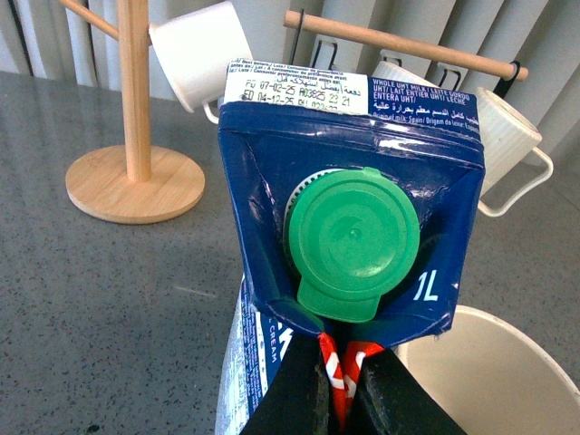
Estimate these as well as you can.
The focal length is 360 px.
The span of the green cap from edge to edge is 2.8 cm.
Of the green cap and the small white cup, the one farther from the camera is the small white cup.
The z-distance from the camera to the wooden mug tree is 34.5 cm.
